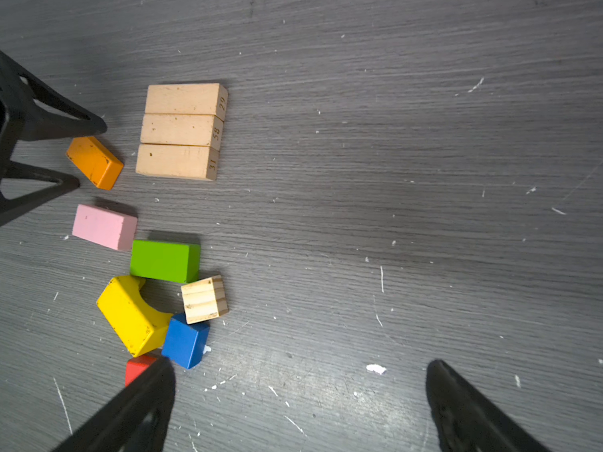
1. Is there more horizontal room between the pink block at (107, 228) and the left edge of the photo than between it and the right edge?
no
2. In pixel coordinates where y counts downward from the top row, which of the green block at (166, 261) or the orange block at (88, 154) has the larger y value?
the green block
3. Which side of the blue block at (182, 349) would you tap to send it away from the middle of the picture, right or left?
right
